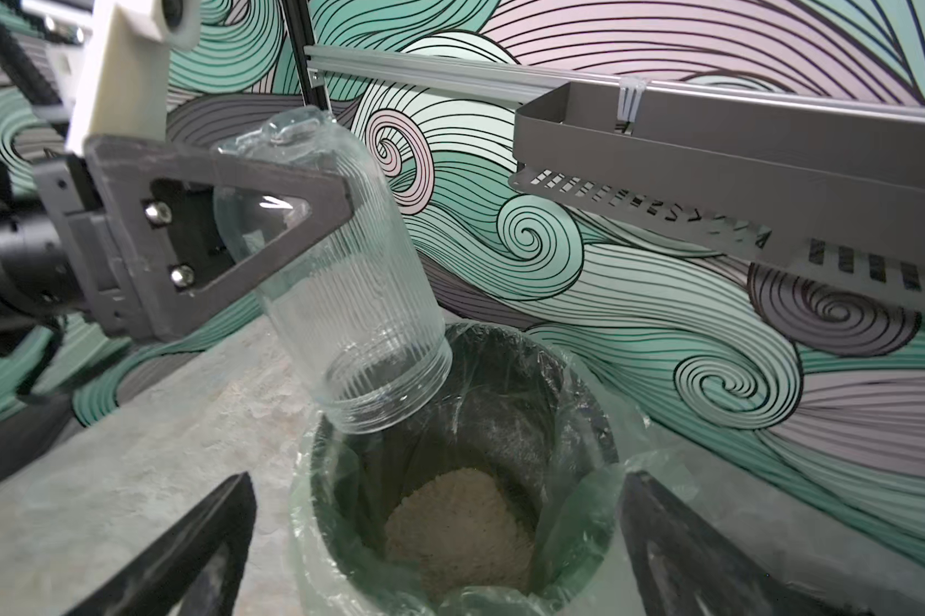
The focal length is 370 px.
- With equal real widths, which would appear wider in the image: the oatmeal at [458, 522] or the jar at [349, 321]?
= the jar
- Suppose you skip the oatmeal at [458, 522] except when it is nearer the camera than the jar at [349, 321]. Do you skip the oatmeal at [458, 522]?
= yes
